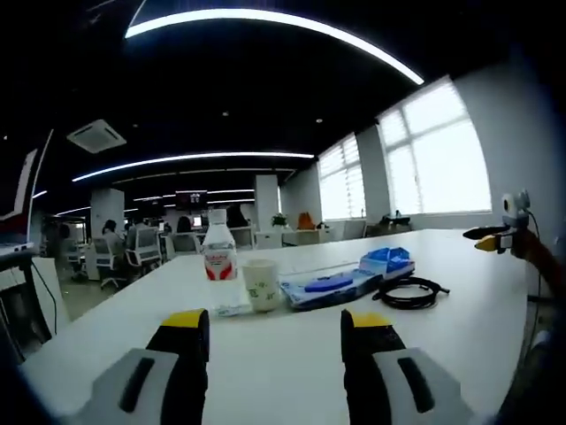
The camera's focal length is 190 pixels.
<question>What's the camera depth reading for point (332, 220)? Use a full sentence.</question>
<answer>Point (332, 220) sits 4.38 meters from the camera.</answer>
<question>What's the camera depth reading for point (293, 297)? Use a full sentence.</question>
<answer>Point (293, 297) sits 0.33 meters from the camera.</answer>
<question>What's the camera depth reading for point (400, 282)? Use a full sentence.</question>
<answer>Point (400, 282) sits 0.33 meters from the camera.</answer>
